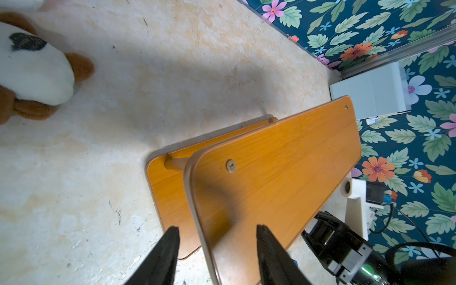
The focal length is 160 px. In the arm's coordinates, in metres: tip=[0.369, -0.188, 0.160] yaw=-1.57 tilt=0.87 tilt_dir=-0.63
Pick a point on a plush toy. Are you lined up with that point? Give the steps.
Plush toy: pixel (40, 73)
Spot straight below the gripper: (220, 233)
Offset right in the picture ≈ -0.117 m
Offset up in the picture ≈ 0.115 m
Picture right, in the arm's axes = (cos(yaw), sin(yaw)) = (cos(-1.57), sin(-1.57)) = (0.001, -1.000)
Picture up, in the arm's axes = (-sin(yaw), cos(yaw)) = (1.000, 0.001)
Move = offset right × picture right + offset up × picture up = -0.117 × (0.001, -1.000) + 0.115 × (1.000, 0.001) = (0.115, 0.117) m
Target = tip + move = (0.369, -0.188) + (0.115, 0.117) = (0.484, -0.071) m
Distance to move = √(0.115² + 0.117²) = 0.164 m
Lined up (within 0.02 m)? 0.164 ≥ 0.02, so no
